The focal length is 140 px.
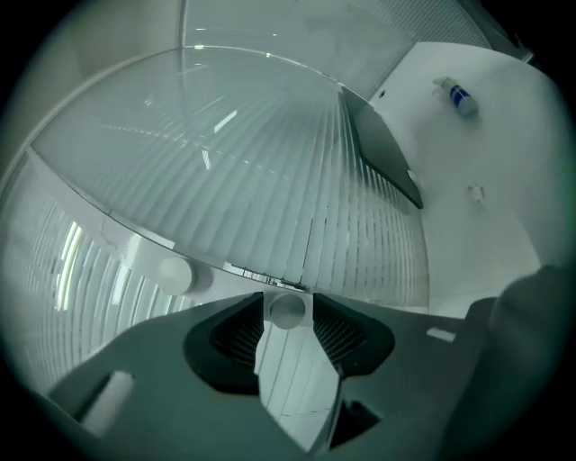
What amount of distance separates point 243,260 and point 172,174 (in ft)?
0.495

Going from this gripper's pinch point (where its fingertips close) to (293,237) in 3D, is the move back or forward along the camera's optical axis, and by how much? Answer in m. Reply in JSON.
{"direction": "forward", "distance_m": 0.060}

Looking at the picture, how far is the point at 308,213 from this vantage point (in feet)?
0.617

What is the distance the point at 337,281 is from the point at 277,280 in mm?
79

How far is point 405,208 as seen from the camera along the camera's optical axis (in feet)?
0.902

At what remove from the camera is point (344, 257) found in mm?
179

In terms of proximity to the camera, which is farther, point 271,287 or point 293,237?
point 293,237

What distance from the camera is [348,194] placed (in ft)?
0.743

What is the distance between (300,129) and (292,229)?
23.9 centimetres

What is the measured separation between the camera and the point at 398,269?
0.644 feet

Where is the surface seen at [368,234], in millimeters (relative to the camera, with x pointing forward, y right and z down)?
(203, 132, 10)

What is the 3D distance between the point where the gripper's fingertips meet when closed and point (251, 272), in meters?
0.056

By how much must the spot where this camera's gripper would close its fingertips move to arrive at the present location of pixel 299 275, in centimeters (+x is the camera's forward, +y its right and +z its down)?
(4.5, 0.5, 0.3)

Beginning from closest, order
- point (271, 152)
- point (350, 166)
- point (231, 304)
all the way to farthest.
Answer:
1. point (231, 304)
2. point (271, 152)
3. point (350, 166)

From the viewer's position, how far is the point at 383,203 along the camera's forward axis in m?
0.250

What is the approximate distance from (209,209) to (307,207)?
12.9 centimetres

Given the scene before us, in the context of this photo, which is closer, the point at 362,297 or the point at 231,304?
the point at 231,304

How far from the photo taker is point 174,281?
0.255 ft

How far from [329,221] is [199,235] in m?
0.171

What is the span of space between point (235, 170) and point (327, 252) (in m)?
0.168

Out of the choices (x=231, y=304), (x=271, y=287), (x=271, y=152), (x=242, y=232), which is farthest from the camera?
(x=271, y=152)

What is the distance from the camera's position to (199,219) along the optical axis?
139mm

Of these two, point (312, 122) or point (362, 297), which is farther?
point (312, 122)

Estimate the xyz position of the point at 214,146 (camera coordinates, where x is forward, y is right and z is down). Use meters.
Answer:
(0.175, -0.112, -0.127)

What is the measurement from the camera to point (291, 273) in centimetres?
15.3

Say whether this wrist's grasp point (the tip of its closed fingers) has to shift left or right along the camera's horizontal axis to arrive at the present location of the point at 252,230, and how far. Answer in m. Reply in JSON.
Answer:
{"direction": "left", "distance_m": 0.049}

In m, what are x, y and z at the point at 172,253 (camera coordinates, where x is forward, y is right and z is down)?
(0.092, -0.096, 0.021)
